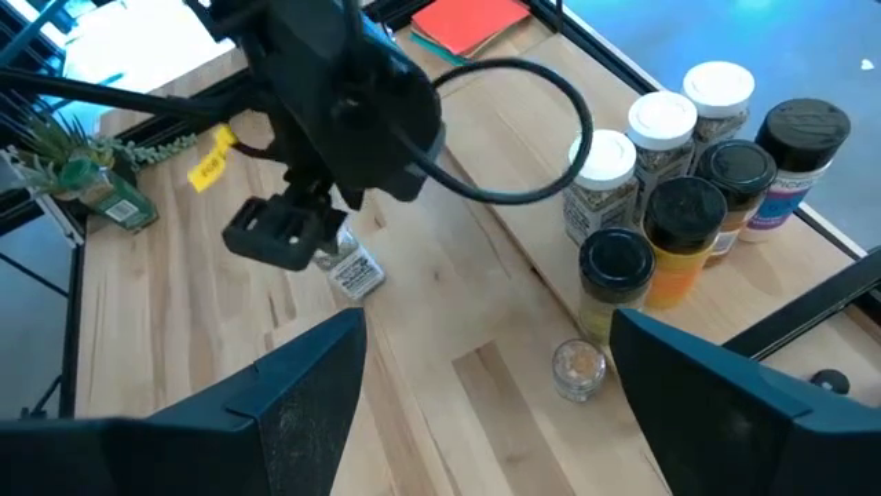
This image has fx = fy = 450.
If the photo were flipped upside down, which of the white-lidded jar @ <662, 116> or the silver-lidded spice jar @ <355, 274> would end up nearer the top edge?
The silver-lidded spice jar.

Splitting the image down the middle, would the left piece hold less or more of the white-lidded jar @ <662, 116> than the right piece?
Less.

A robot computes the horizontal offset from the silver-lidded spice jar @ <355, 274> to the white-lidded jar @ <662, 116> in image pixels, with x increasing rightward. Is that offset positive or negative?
Positive.

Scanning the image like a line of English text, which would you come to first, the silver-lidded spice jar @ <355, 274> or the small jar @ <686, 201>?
The silver-lidded spice jar.

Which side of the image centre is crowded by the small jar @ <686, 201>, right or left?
Right.

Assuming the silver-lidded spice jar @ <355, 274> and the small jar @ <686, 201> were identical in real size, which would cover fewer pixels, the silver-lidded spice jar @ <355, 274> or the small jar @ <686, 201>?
The silver-lidded spice jar.

